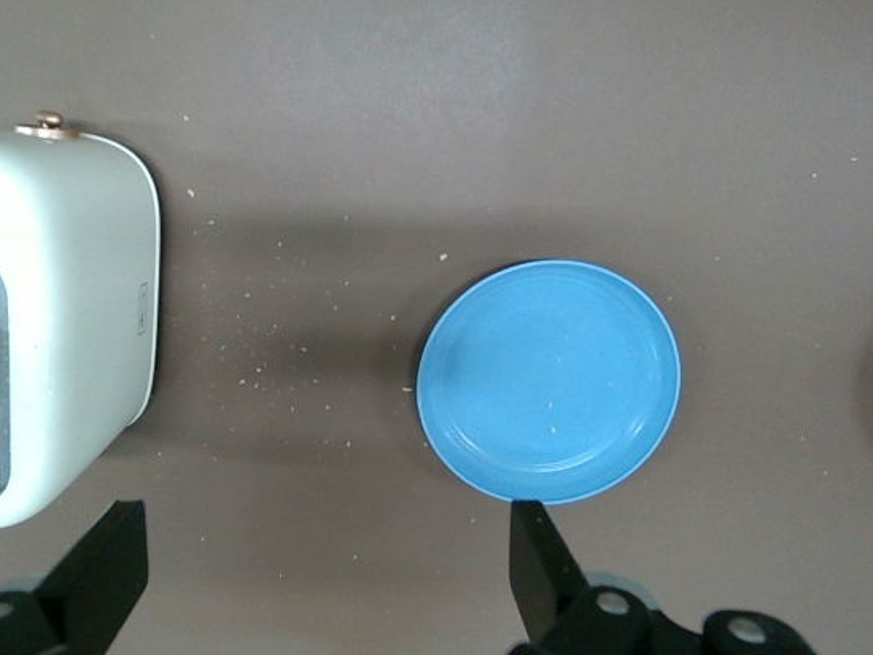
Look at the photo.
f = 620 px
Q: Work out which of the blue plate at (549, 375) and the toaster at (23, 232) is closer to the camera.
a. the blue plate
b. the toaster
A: b
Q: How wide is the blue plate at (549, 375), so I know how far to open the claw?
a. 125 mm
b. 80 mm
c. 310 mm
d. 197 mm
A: d
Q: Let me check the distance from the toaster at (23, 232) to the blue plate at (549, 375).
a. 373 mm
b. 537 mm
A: a
